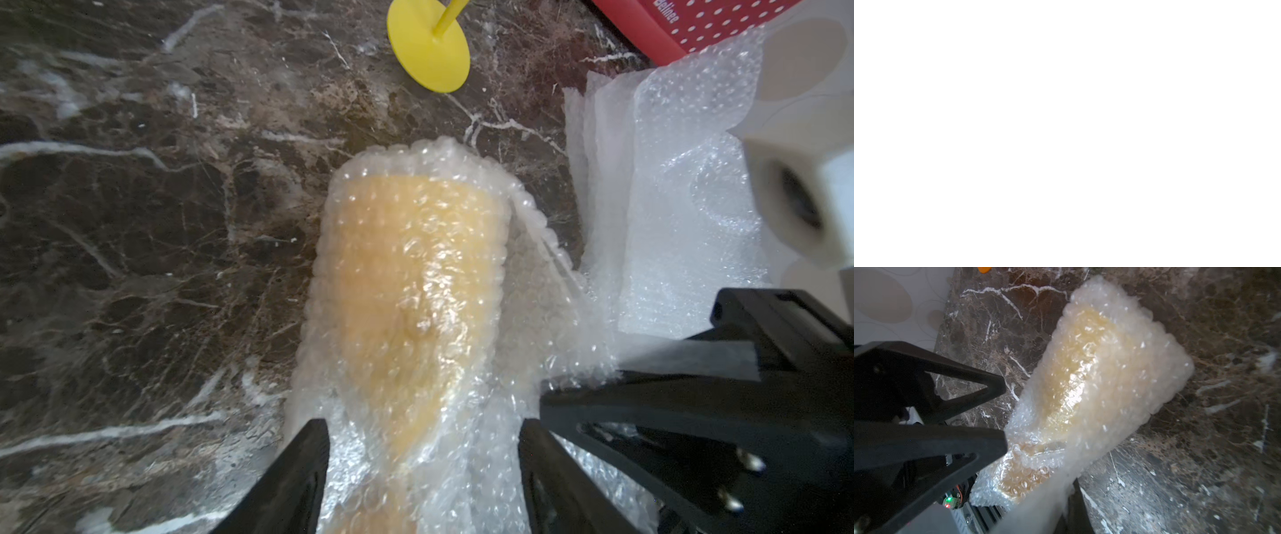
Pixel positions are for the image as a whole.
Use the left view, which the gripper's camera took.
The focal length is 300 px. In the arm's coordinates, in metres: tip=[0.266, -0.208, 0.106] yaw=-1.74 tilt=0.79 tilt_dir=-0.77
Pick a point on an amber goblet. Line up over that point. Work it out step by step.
Amber goblet: at (407, 258)
Spot straight below the gripper: (343, 381)
Gap right in the picture ≈ 0.007 m
Gap up in the picture ≈ 0.058 m
Picture right, in the arm's axes = (cos(yaw), sin(yaw)) = (cos(-1.74), sin(-1.74)) = (-0.168, -0.986)
Picture up, in the arm's axes = (-sin(yaw), cos(yaw)) = (0.986, -0.168)
Move = gap right × picture right + gap up × picture up = 0.007 × (-0.168, -0.986) + 0.058 × (0.986, -0.168) = (0.056, -0.017) m
New position = tip + move = (0.266, -0.208) + (0.056, -0.017) = (0.322, -0.225) m
Distance to move = √(0.056² + (-0.017)²) = 0.059 m
Already lined up (within 0.02 m)? 0.059 ≥ 0.02, so no
